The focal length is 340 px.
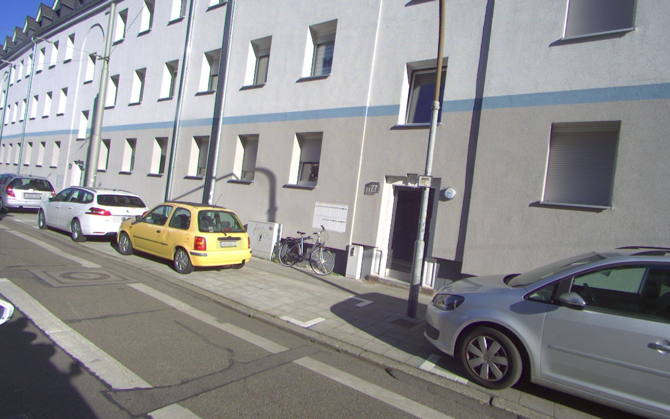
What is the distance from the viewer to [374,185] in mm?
8608

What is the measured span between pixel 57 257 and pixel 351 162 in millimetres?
6941

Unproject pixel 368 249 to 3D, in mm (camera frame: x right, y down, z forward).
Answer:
(804, 741, 8719)

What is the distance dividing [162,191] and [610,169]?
14.1m

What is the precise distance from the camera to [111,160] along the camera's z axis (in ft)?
53.9

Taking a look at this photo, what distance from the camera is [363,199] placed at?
875 cm

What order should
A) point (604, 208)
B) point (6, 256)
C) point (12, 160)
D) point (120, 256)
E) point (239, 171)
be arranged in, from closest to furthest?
point (604, 208)
point (6, 256)
point (120, 256)
point (239, 171)
point (12, 160)

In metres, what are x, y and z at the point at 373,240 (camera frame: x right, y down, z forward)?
(0.91, 0.52, 8.51)

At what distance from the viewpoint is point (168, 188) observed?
13578 millimetres

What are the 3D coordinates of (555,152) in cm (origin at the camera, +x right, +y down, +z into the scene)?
(432, -126, 680)

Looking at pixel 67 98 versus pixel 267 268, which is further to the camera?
pixel 67 98

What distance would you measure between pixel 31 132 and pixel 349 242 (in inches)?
1036

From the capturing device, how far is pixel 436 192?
7.76m

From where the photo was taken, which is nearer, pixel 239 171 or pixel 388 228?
pixel 388 228

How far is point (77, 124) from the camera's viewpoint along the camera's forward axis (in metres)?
19.2

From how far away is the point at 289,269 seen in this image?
889 centimetres

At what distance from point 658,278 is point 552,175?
125 inches

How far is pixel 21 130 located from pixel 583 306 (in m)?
33.5

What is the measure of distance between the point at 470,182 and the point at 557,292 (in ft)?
13.9

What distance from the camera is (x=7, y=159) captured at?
2669 centimetres

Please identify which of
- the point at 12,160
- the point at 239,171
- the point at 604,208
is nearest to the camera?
the point at 604,208

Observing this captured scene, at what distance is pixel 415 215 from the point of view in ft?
32.0
